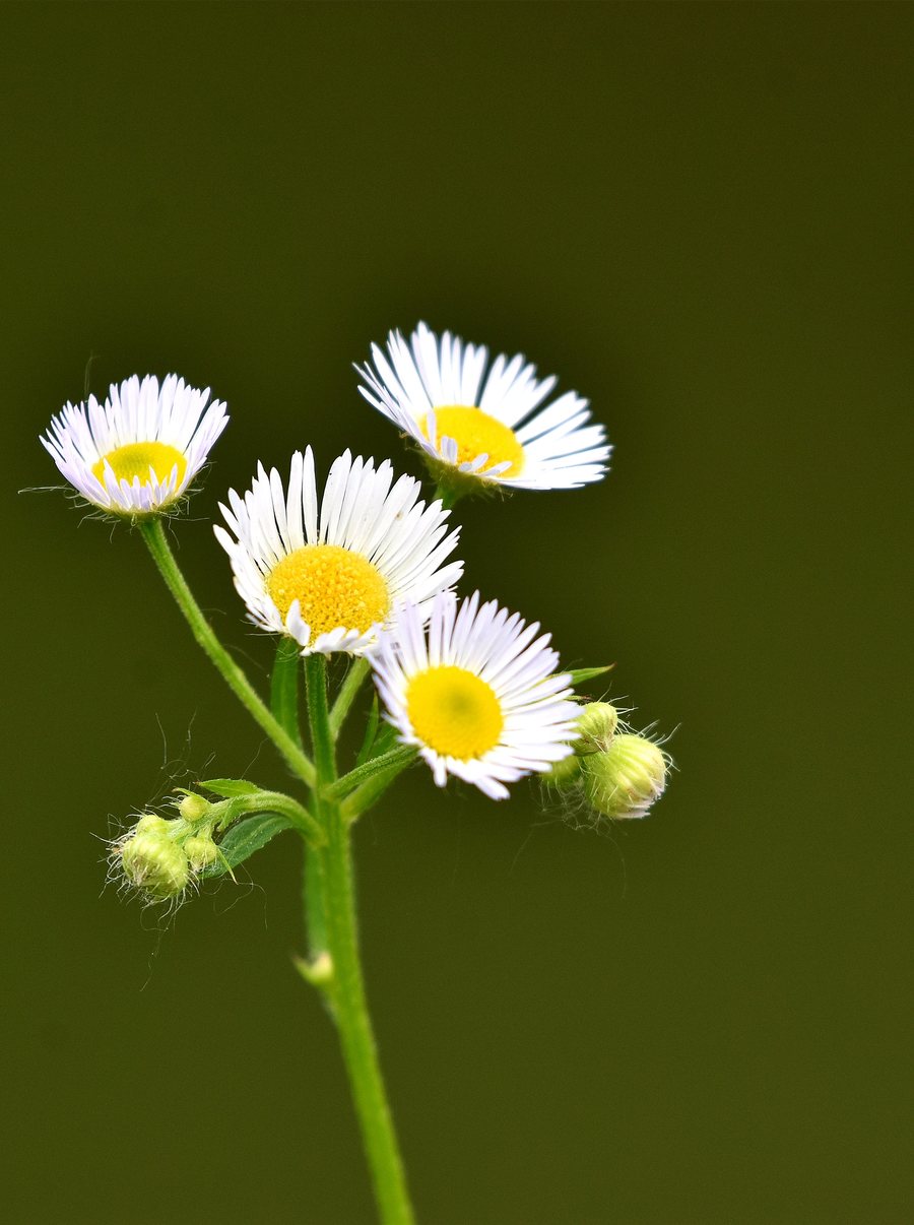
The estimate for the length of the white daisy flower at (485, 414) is 0.8 inches.
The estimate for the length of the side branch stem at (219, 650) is 0.8 inches.
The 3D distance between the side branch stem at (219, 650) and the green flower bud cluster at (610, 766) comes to 1.0 inches.
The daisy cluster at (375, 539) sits 4.8 inches from the camera.
